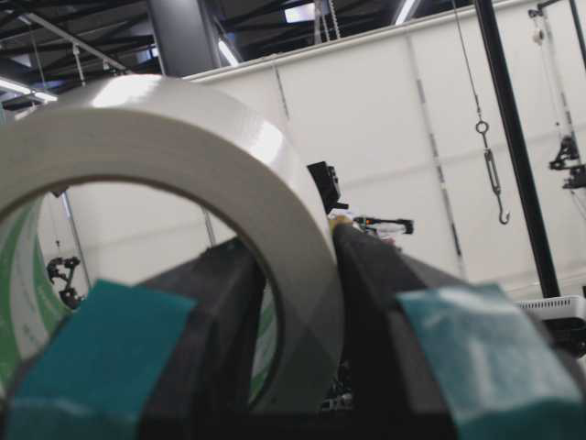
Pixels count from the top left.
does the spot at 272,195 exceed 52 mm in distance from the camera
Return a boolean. true
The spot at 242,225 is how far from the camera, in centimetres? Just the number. 12.2
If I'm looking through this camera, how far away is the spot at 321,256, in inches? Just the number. 4.9
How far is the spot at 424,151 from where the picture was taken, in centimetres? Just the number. 133.1
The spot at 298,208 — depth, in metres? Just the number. 0.121
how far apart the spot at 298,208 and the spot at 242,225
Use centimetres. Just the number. 1.2
